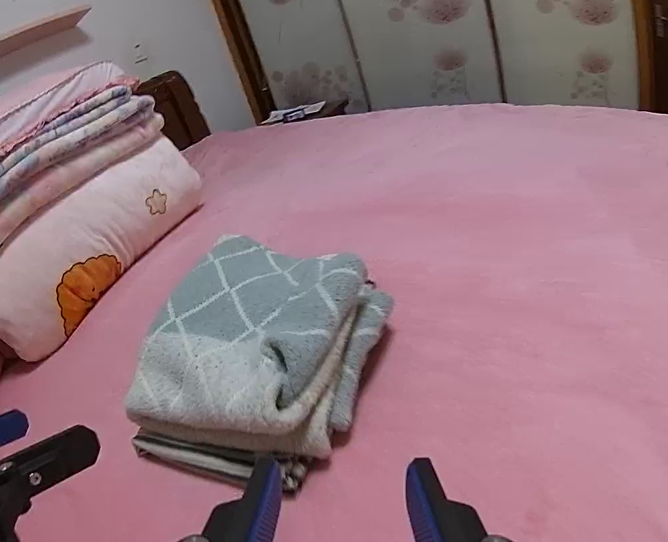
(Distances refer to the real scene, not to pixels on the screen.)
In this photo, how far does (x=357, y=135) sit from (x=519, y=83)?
41.72 inches

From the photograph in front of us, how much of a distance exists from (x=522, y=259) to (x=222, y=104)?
1994 mm

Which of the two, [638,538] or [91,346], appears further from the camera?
[91,346]

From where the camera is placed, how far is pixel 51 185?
646 millimetres

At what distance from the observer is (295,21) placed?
1930 mm

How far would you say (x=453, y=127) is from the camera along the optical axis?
42.94 inches

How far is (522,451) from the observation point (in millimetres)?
286

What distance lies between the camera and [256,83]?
87.90 inches

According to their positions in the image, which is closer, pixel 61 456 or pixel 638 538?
pixel 61 456

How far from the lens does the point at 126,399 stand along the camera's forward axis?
0.377 m

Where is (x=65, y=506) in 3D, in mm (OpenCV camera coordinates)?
(-328, 257, 348)

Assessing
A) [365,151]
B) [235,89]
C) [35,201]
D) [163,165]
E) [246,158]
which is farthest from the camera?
[235,89]

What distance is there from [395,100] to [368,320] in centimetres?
190.3

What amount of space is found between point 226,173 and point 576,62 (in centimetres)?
162.3

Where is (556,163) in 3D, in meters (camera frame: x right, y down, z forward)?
(0.450, -0.247, 0.746)

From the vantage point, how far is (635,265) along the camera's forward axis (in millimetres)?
430

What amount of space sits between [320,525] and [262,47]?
7.880 feet

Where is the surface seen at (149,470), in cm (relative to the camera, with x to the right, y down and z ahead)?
(-20.4, 20.5, 37.2)

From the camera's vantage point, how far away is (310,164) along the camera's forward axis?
3.560 ft

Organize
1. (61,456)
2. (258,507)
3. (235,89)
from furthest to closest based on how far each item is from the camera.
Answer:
(235,89), (61,456), (258,507)

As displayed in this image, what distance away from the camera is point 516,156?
81.4 centimetres

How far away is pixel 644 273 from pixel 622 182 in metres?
0.316
